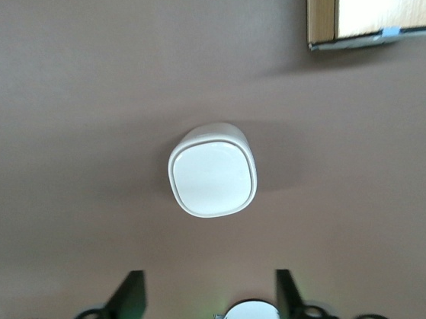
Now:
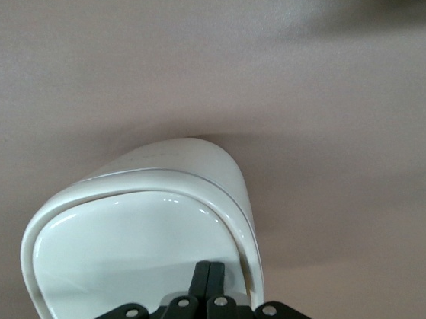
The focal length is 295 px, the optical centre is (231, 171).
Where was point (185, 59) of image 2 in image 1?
[219, 85]
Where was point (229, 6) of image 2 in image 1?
[240, 60]
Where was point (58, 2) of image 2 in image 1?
[160, 59]
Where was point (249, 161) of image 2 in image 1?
[249, 134]
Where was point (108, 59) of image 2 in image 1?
[182, 85]
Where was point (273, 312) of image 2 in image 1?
on the gripper
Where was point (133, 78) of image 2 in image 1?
[194, 93]
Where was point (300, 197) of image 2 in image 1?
[275, 152]
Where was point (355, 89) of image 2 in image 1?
[300, 98]
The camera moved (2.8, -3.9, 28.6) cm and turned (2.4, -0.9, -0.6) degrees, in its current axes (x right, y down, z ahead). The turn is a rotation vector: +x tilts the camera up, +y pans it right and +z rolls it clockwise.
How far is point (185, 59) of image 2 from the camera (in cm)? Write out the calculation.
In image 1: (219, 85)
Lens distortion: small
Without the rotation = (219, 85) rotated by (-2.4, 0.9, 0.6) degrees = (225, 98)
Parallax in x = 225 - 185 = 40 px
Pixels from centre = 225 - 231 = -6 px
Depth = (focal length × move right - pixels from centre × move ahead) / parallax = (295 × 2.8 - (-6) × 28.6) / 40 = (826 - (-171.6)) / 40 = 997.6 / 40 = 24.9 cm
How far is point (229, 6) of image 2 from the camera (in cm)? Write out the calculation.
In image 1: (240, 60)
Lens distortion: small
Without the rotation = (240, 60) rotated by (-2.4, 0.9, 0.6) degrees = (246, 74)
Parallax in y = 74 - 6 = 68 px
Pixels from centre = 74 - 171 = -97 px
Depth = (focal length × move down - pixels from centre × move ahead) / parallax = (295 × (-3.9) - (-97) × 28.6) / 68 = (-1150.5 - (-2774.2)) / 68 = 1623.7 / 68 = 23.9 cm
